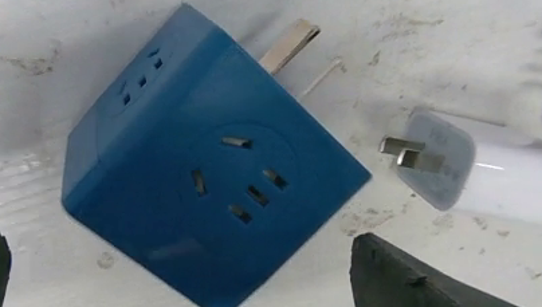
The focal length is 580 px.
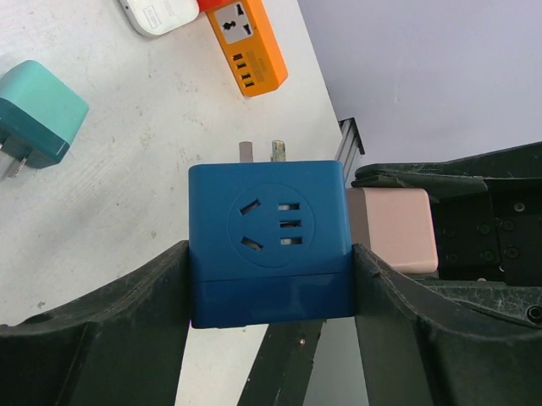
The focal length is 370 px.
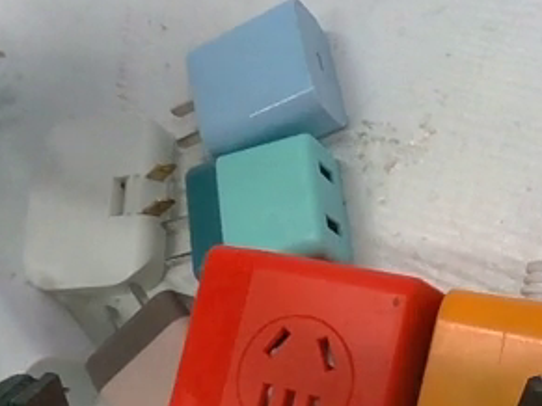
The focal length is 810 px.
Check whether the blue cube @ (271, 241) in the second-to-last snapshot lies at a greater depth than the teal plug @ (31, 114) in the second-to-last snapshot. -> No.
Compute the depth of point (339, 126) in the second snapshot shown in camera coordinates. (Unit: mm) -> 783
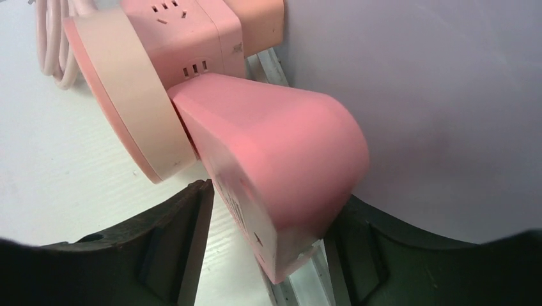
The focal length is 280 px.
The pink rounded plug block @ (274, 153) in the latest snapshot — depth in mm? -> 70
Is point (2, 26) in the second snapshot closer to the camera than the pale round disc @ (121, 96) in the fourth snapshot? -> No.
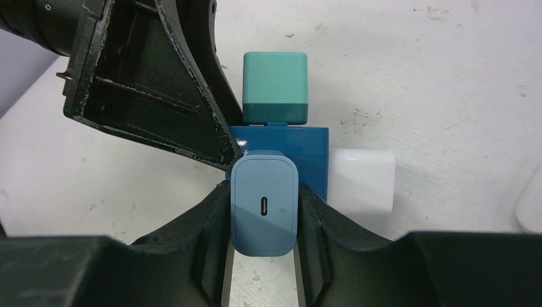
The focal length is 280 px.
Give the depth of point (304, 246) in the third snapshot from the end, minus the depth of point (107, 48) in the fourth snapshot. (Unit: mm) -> 130
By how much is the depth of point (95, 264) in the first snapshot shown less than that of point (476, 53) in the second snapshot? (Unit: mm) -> 408
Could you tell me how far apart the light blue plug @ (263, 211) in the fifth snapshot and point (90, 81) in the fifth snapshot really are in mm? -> 98
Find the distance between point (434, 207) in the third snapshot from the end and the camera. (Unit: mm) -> 250
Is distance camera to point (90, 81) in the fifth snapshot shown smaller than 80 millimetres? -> No.
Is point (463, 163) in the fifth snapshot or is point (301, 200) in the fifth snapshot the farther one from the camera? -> point (463, 163) in the fifth snapshot
